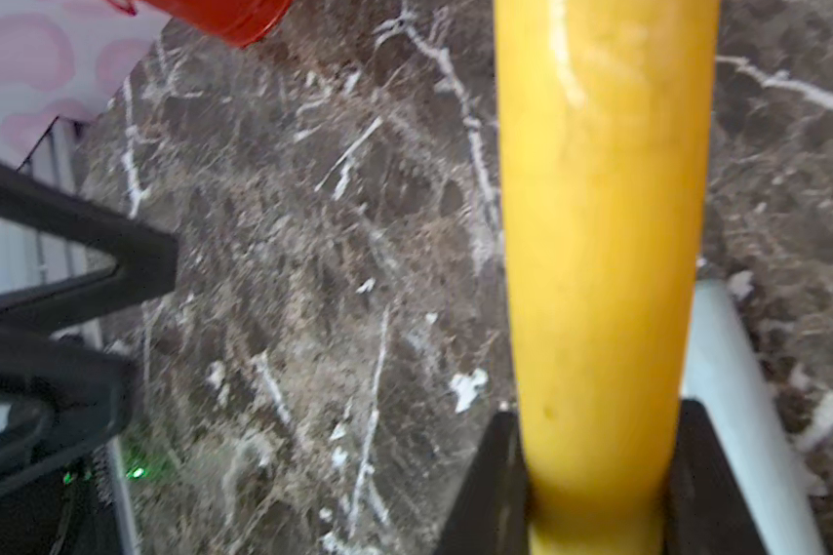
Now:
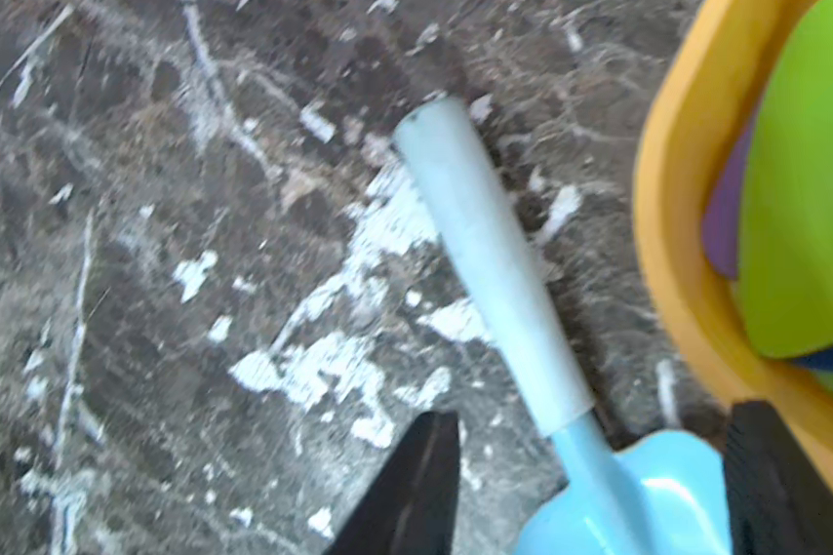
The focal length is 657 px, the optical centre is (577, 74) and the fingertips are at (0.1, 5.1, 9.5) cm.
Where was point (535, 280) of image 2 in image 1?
[798, 496]
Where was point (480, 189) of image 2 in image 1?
[743, 383]
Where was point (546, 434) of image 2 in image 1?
out of view
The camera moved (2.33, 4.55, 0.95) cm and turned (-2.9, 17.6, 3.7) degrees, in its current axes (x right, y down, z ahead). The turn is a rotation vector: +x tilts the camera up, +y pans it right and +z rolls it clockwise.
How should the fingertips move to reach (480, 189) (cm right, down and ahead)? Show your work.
In image 1: (743, 383)
Lens distortion: small, but non-square pixels can throw off triangulation
Estimated depth: about 20.7 cm
Right of the camera: about -3.1 cm
Down from the camera: about 3.4 cm
Offset = (right, down, depth) - fingertips = (-3.1, 3.4, 20.7) - (0.1, 5.1, 9.5) = (-3.2, -1.7, 11.2) cm
If I closed now, would that point be between the fingertips? no
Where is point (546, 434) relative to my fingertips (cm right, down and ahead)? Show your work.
In image 1: out of view, so can't triangulate
Estimated depth: about 18.9 cm
Right of the camera: about -0.9 cm
Down from the camera: about 9.7 cm
Offset = (right, down, depth) - fingertips = (-0.9, 9.7, 18.9) - (0.1, 5.1, 9.5) = (-1.0, 4.6, 9.4) cm
If I closed now, would that point be between the fingertips? no
